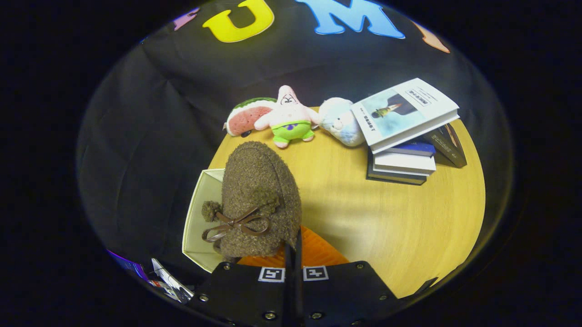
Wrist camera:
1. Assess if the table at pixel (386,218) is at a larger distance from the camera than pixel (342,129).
No
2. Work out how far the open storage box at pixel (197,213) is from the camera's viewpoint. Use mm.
321 mm
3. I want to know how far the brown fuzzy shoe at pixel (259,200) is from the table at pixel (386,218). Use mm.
340 mm
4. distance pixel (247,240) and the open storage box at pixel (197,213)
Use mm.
329 mm
